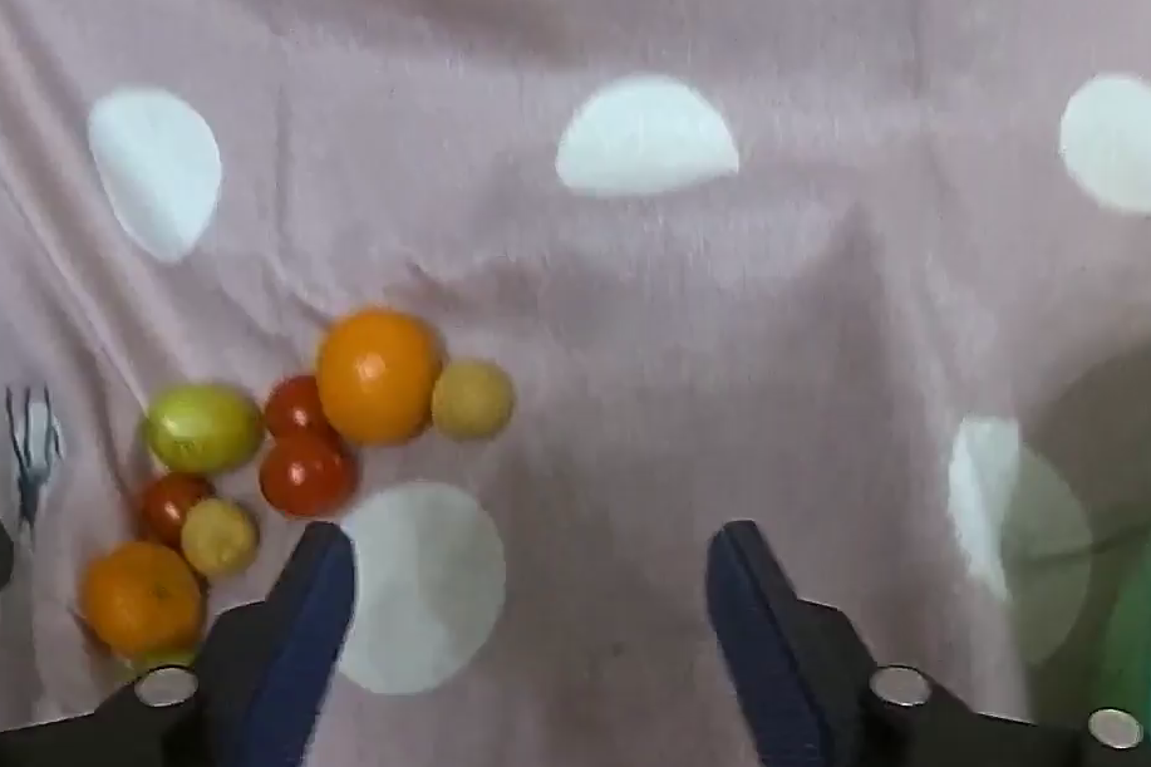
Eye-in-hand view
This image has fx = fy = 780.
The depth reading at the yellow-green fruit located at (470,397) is 0.243 m.
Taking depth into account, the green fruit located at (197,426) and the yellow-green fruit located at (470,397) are 0.101 m apart.
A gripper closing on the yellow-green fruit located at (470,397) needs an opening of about 0.026 m.
